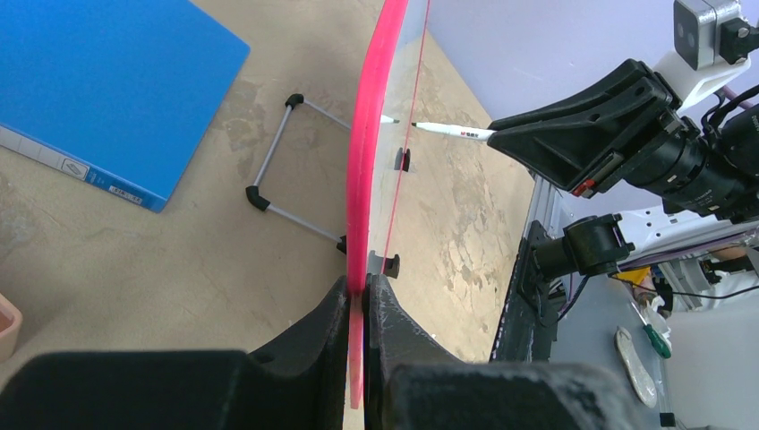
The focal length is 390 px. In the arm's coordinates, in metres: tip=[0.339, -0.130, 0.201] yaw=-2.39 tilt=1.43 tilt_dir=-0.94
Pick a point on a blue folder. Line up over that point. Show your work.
Blue folder: at (98, 81)
Going straight down, the gripper lands at: (205, 361)
Gap right in the picture ≈ -0.127 m
Gap up in the picture ≈ 0.172 m
Picture right, in the arm's axes = (cos(yaw), sin(yaw)) = (cos(-2.39), sin(-2.39)) = (-0.731, -0.683)
Picture up, in the arm's axes = (-sin(yaw), cos(yaw)) = (0.683, -0.731)
Move = gap right × picture right + gap up × picture up = -0.127 × (-0.731, -0.683) + 0.172 × (0.683, -0.731) = (0.210, -0.039) m
New position = tip + move = (0.339, -0.130) + (0.210, -0.039) = (0.549, -0.169) m
Length of the move = √(0.210² + (-0.039)²) = 0.214 m
Lined up before moving (within 0.02 m)? 0.214 ≥ 0.02, so no
